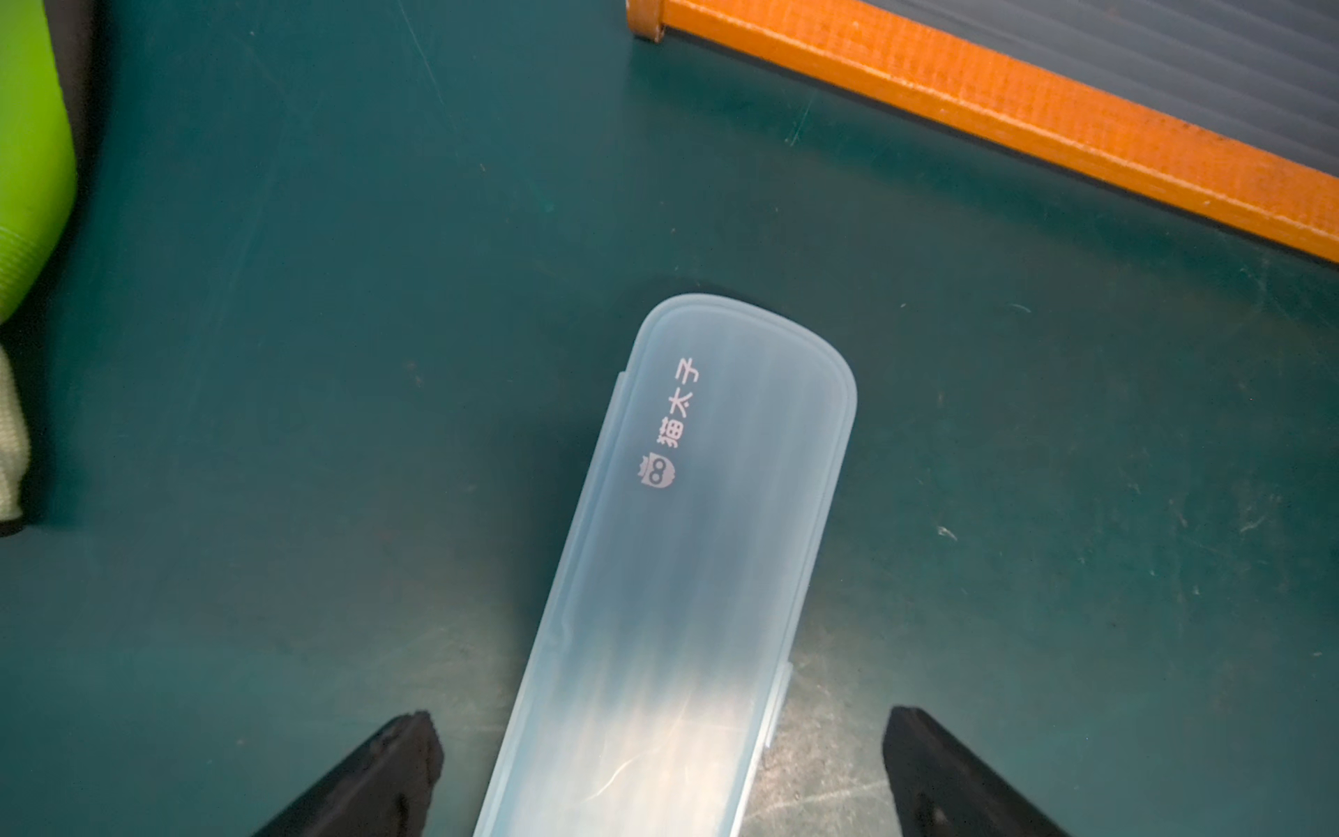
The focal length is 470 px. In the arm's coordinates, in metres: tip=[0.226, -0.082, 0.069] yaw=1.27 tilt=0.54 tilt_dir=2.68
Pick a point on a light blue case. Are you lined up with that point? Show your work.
Light blue case: pixel (697, 552)
Where the gripper would land: (644, 629)
Gap right in the image ~ 0.017 m
Gap up in the image ~ 0.022 m
Image right, in the arm's axes = (cos(yaw), sin(yaw)) = (cos(1.27), sin(1.27)) = (0.296, 0.955)
Image up, in the arm's axes = (-sin(yaw), cos(yaw)) = (-0.955, 0.296)
Move = gap right * image right + gap up * image up = 0.017 * (0.296, 0.955) + 0.022 * (-0.955, 0.296) = (-0.016, 0.023) m
Goal = tip + move = (0.226, -0.082) + (-0.016, 0.023) = (0.210, -0.059) m
Distance to move = sqrt((-0.016)**2 + 0.023**2) = 0.028 m
Lined up (within 0.02 m)? 0.028 >= 0.02, so no
